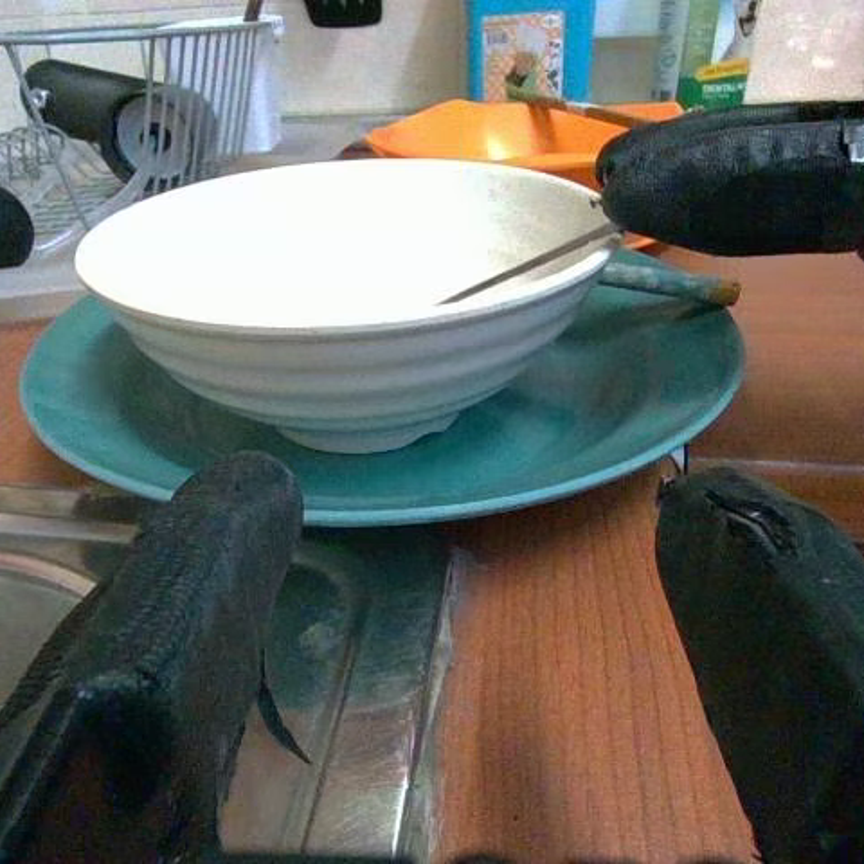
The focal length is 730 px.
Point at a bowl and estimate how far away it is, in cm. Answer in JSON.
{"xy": [283, 288], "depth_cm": 27.7}
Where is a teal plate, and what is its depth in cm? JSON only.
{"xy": [643, 369], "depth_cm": 23.5}
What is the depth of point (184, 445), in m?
0.217
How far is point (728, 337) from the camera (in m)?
0.226
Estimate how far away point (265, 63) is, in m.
0.559
